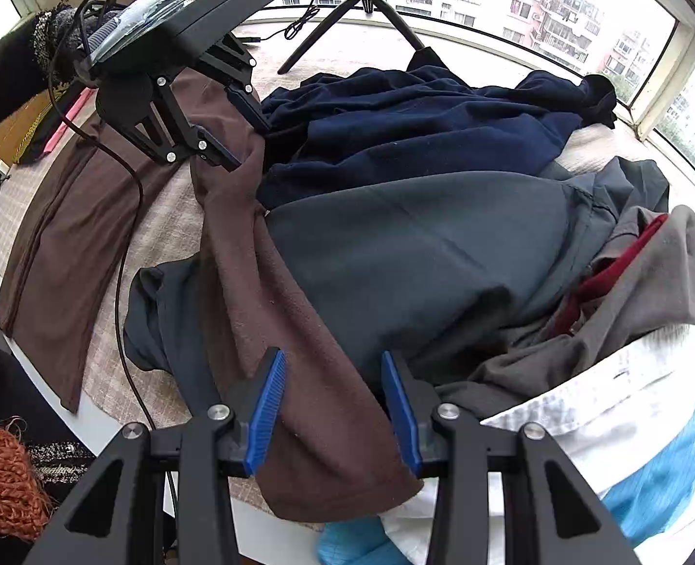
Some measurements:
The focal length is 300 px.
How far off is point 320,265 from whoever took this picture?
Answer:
Its depth is about 15.9cm.
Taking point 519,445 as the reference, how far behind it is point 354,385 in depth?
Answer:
Close to 6.0cm.
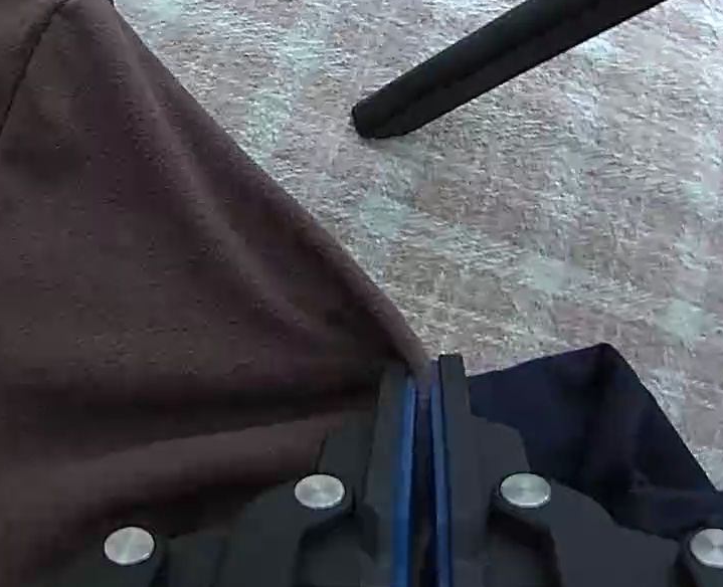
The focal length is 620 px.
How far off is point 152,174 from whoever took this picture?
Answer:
Its depth is about 15.8cm.
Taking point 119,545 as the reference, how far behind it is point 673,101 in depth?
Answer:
Close to 11.9cm.
